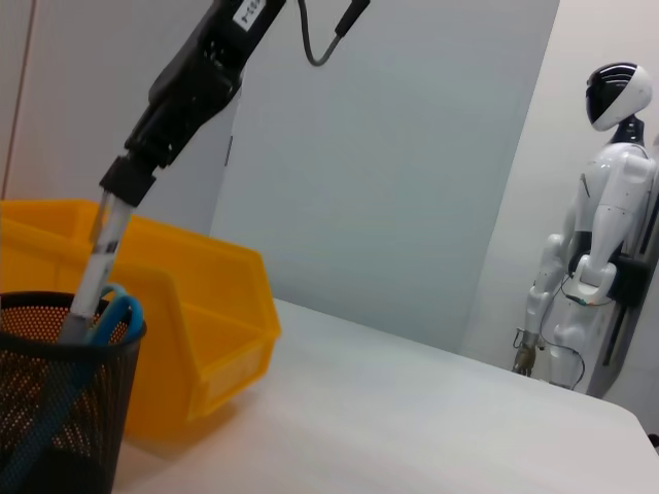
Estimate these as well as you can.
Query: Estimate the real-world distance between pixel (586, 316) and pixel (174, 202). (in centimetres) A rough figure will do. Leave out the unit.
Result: 136
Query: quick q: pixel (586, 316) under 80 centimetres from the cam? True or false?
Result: False
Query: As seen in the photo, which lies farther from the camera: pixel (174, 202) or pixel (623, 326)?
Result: pixel (623, 326)
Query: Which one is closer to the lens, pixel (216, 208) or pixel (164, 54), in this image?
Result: pixel (164, 54)
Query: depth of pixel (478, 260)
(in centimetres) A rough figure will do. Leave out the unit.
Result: 91
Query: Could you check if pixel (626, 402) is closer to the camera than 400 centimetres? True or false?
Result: True
